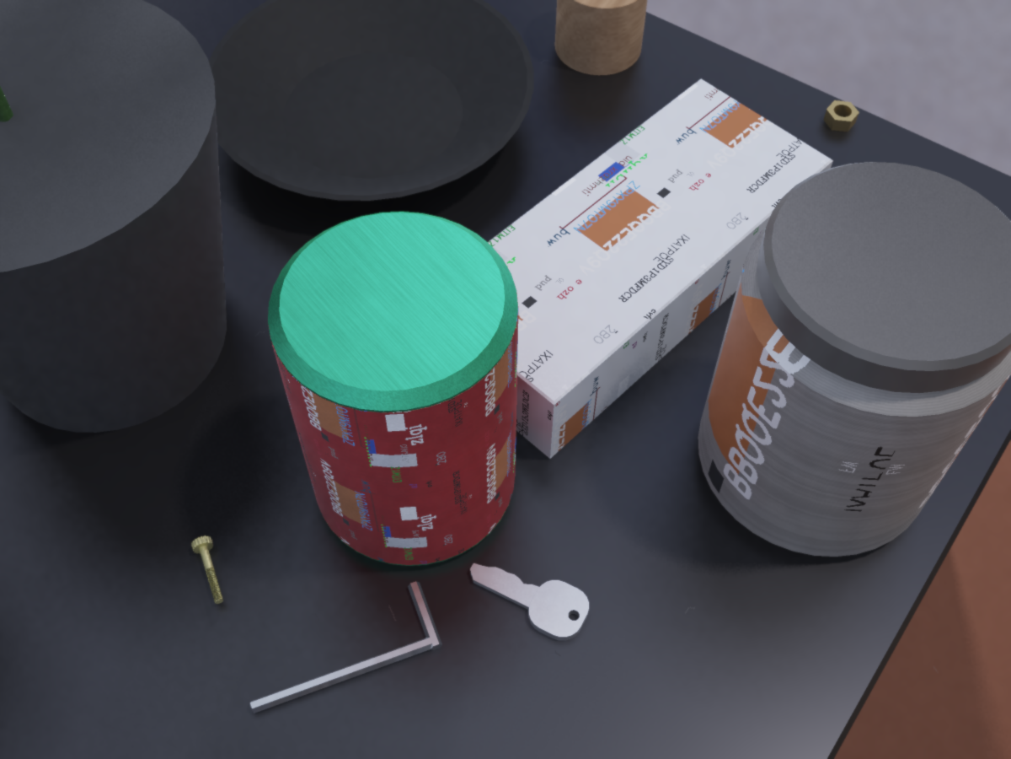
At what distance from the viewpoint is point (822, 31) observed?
90.7cm

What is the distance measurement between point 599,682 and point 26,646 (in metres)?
0.195

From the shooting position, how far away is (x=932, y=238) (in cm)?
33.7

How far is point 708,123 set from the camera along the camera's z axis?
47.6cm

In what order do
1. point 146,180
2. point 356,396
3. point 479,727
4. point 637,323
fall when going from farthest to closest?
point 637,323
point 479,727
point 146,180
point 356,396

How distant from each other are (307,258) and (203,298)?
85 millimetres

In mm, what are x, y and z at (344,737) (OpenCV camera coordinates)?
(-53, 117, 373)

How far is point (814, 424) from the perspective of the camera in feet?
1.123

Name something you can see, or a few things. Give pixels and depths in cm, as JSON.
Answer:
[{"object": "nut", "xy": [842, 111], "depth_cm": 53.3}, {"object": "key", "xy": [538, 600], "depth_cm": 39.6}]

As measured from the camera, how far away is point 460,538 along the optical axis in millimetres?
395

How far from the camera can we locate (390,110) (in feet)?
1.740

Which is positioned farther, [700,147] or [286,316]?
[700,147]

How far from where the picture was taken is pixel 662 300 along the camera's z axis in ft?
1.392

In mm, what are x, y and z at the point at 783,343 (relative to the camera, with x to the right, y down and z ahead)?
(82, -11, 336)

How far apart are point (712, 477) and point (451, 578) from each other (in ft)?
0.330

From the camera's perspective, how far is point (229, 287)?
47.7 centimetres

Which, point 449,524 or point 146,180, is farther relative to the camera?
point 449,524

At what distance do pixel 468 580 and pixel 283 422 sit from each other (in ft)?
0.319
